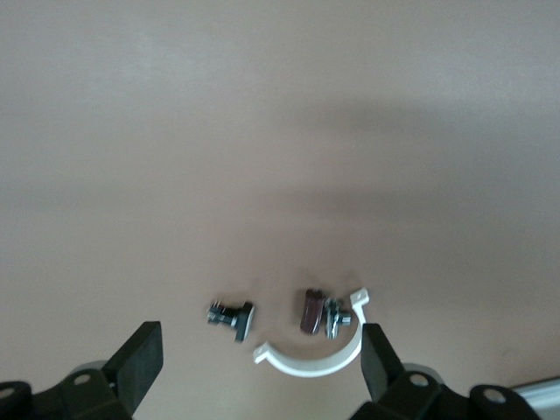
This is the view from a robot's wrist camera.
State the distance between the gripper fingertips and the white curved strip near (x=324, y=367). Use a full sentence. Right now, the white curved strip near (x=324, y=367) is 0.411 metres from the gripper tips.
